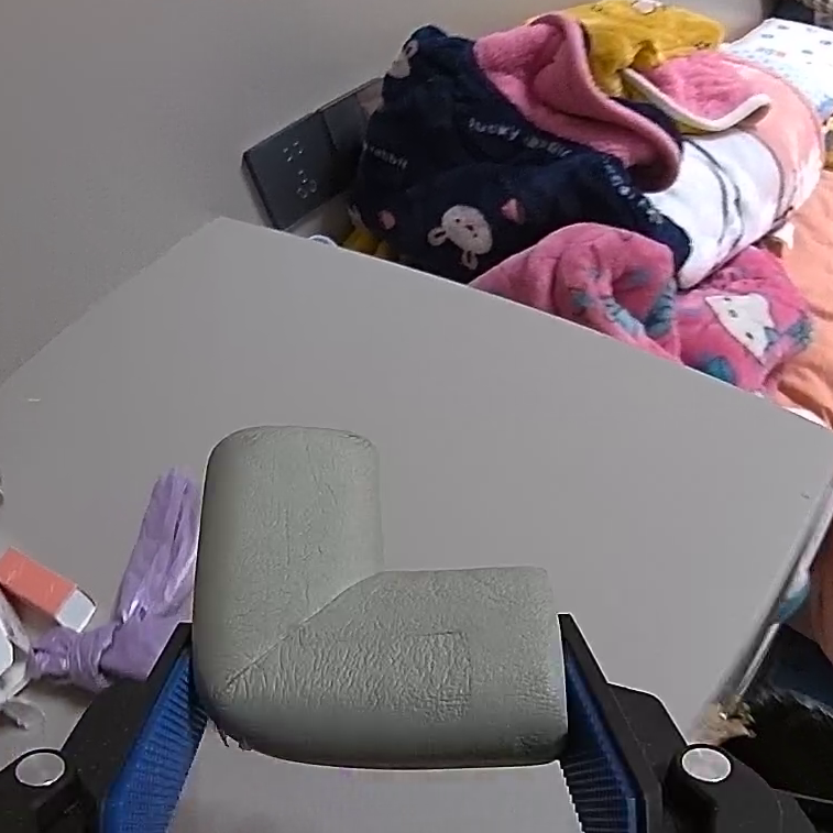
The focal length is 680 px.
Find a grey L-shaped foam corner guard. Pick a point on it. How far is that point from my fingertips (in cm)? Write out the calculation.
Where the fingertips would meet: pixel (380, 653), depth ≈ 12.9 cm
Grey L-shaped foam corner guard: pixel (328, 657), depth ≈ 9.8 cm
Ahead = object depth − fingertip depth = 9.8 − 12.9 = -3.1 cm
Right of the fingertips ≈ -0.8 cm
Down from the fingertips ≈ -0.8 cm
Total distance = √(ahead² + right² + down²) = √((-3.1)² + (-0.8)² + (-0.8)²) = 3.3 cm
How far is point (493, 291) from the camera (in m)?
0.449
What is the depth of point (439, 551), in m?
0.266
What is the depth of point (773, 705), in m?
0.263
